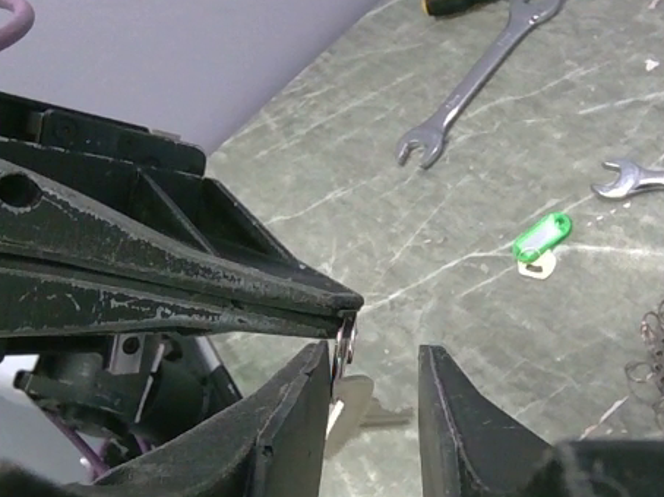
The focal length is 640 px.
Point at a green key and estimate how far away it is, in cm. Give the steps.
Position in the image: (549, 231)
Edge pixels: (517, 257), (568, 216)
Size in the image = √((568 - 517)² + (257 - 216)²) = 65 px
Real size ≈ 5.0 cm
Depth = focal length · real size / size in the image = 640 · 5.0 / 65 = 49.2 cm
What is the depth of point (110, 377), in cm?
42.1
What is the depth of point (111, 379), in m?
0.42
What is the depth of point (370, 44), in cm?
68.1
